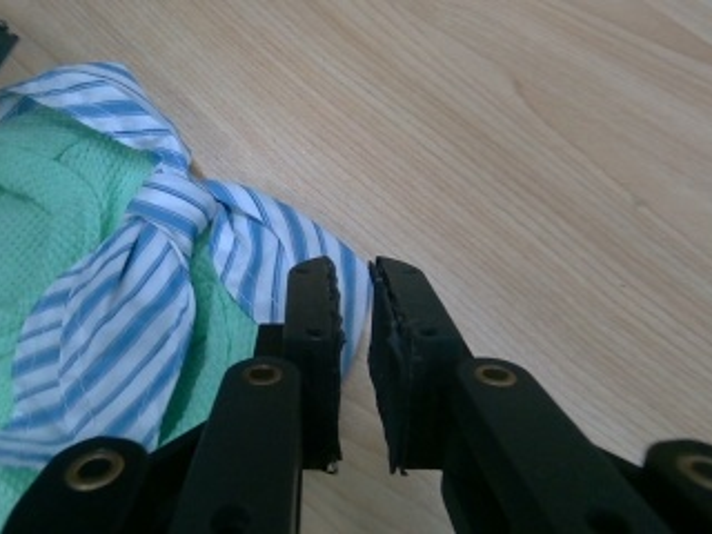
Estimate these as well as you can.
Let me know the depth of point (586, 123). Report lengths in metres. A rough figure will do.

0.17

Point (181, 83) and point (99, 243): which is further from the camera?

point (181, 83)

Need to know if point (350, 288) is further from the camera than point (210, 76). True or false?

false

